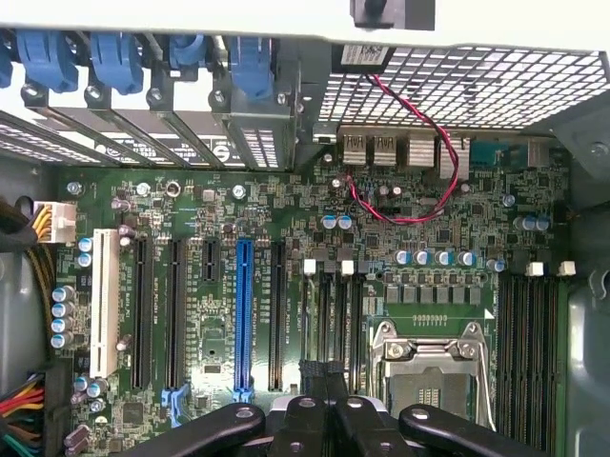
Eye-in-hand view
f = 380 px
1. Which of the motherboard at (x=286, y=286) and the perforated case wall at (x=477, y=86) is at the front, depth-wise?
the perforated case wall
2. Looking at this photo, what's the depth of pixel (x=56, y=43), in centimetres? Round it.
11cm
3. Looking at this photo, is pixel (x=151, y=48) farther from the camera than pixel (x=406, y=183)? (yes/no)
no
